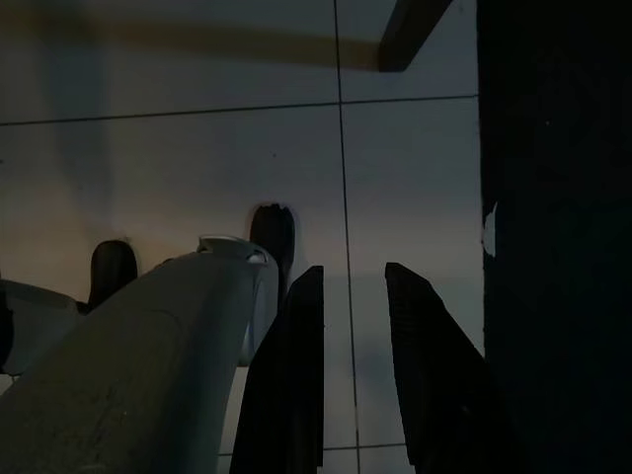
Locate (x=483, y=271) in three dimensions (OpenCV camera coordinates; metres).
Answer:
(0.266, 0.062, 0.635)

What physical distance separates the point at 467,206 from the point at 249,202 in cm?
34.4

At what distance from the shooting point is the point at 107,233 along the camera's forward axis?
63.7 centimetres

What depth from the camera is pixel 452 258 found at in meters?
0.634

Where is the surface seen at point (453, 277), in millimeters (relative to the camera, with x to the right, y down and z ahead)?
(219, 73, 637)

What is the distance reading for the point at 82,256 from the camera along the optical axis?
0.639 meters

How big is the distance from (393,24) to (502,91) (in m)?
0.225

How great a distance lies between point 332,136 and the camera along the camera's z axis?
2.049 ft

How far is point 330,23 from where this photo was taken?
61.6 centimetres

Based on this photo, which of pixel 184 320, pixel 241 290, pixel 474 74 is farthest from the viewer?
pixel 474 74

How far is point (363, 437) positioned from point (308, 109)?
1.788 ft

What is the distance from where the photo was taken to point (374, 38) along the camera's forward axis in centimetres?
61.6

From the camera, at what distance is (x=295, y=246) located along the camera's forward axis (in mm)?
637

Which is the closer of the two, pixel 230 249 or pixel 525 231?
pixel 230 249

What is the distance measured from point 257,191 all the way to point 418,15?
33.1 cm

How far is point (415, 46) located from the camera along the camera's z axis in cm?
51.9

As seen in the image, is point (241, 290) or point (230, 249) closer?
point (241, 290)

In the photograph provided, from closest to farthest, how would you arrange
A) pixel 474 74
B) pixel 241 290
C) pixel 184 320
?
pixel 184 320, pixel 241 290, pixel 474 74

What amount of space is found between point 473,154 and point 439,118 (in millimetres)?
77

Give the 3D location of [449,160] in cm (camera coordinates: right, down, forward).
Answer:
(20.9, -11.2, 62.5)

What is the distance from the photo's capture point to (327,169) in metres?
0.628

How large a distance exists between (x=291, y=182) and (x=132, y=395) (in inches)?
20.88

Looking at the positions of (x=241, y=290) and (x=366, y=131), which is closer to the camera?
(x=241, y=290)
